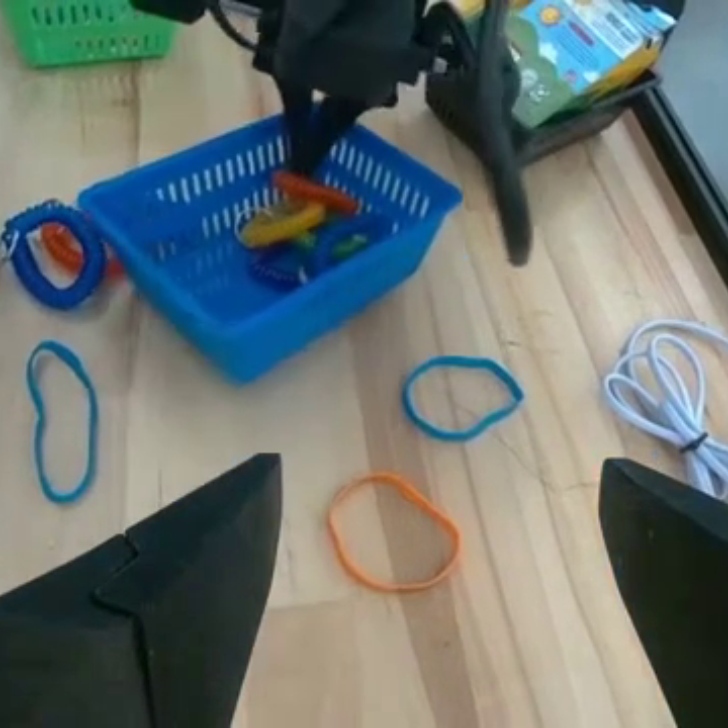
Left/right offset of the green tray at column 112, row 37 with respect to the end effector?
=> 18.8 centimetres left
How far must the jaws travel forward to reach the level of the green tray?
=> 35.9 centimetres
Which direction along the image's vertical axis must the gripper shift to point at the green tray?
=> Up
